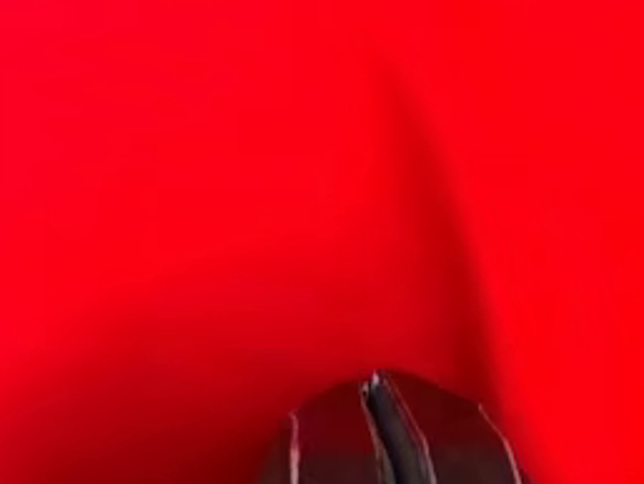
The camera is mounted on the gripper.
How far back from the lens is the point at x=354, y=159? Reply in plain English.
The point at x=354, y=159 lies at roughly 9.3cm from the camera.
Check whether the distance from the camera to the point at x=66, y=407 exceeds 3.6cm. Write 1 for yes and 0 for no.
1
Find the depth of the point at x=424, y=36. Reply in plain English.
The camera sees the point at x=424, y=36 at a depth of 9.5cm.
depth of the point at x=311, y=465
Reply in plain English.
The camera sees the point at x=311, y=465 at a depth of 7.1cm.
Does the point at x=144, y=46 or the point at x=284, y=460 sit farther from the camera? Reply in plain English.
Between the point at x=284, y=460 and the point at x=144, y=46, the one that lies farther from the camera is the point at x=144, y=46.
Tell me how far into the scene the point at x=509, y=377 sits, measured from the camera. Reply in plain English.
From the look of it, the point at x=509, y=377 is 8.9cm from the camera.
